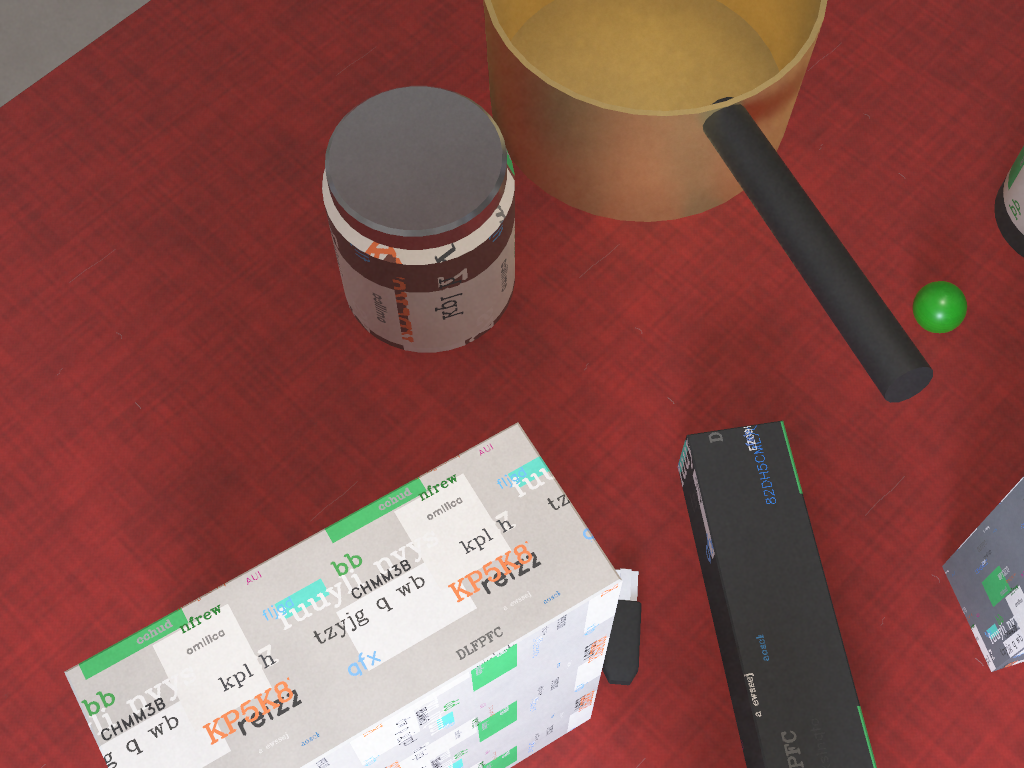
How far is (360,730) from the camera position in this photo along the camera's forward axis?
1.315 feet

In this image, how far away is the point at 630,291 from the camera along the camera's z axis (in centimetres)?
70.0

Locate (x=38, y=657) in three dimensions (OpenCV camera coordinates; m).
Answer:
(-0.215, 0.124, 0.618)

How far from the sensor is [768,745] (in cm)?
56.0

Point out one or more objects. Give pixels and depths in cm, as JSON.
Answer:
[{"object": "ball", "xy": [939, 307], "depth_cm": 66.8}, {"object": "jar", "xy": [422, 217], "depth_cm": 58.8}]

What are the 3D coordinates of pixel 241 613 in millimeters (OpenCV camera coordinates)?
(-83, 70, 416)

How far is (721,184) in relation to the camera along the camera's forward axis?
702mm

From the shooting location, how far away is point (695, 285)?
70.1 centimetres

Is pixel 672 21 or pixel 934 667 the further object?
pixel 672 21

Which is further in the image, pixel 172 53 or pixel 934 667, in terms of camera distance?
pixel 172 53

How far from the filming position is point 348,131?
60.8cm

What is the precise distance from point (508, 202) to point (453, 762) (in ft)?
0.81

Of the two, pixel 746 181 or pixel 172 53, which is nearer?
pixel 746 181

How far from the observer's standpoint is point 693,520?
0.64m

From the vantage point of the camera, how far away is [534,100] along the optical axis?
0.66 metres

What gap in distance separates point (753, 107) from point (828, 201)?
100mm

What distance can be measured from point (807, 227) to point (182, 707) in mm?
334

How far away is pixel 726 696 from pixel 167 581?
262 millimetres
